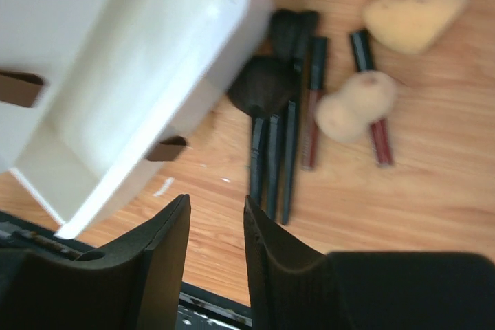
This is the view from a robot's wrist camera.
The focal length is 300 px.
Pulling a blind down over this picture from the top, which disappears first: the black fan brush located at (264, 87) or the beige sponge located at (405, 23)?
(A) the black fan brush
(B) the beige sponge
=> (B)
To carry the black fan brush located at (264, 87) over to the beige sponge located at (405, 23), should the arm head toward the left side of the frame?
(A) no
(B) yes
=> (A)
Tracing a straight line with your finger from the black fan brush located at (264, 87) toward the beige sponge located at (405, 23), do you move right or left?
(A) left
(B) right
=> (B)
